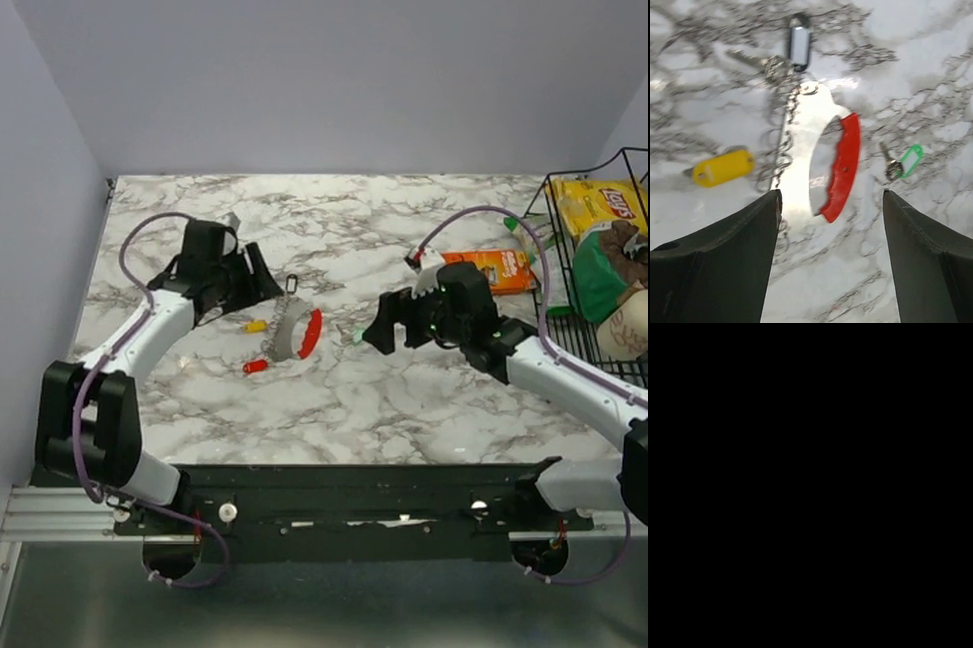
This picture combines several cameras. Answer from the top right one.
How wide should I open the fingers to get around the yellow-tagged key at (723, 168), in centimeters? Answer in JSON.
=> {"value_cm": 2}
